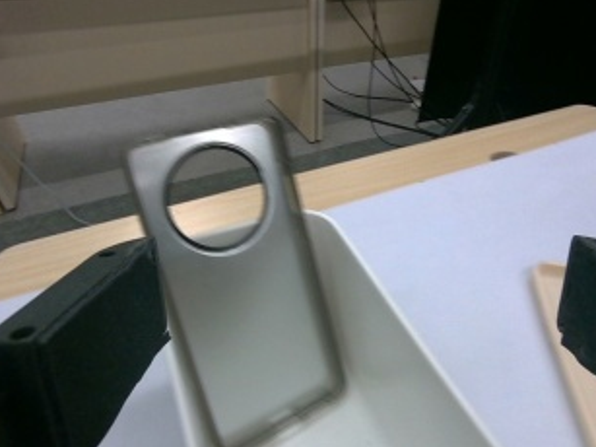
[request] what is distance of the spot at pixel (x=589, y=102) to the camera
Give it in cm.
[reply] 115.7 centimeters
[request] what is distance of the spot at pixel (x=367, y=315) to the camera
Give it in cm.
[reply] 20.6 centimeters
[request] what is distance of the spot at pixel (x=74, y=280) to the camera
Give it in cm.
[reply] 7.4 centimeters
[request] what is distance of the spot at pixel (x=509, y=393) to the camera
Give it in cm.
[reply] 24.7 centimeters
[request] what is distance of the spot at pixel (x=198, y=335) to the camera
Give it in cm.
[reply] 21.1 centimeters
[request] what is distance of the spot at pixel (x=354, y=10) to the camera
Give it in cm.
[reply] 153.8 centimeters
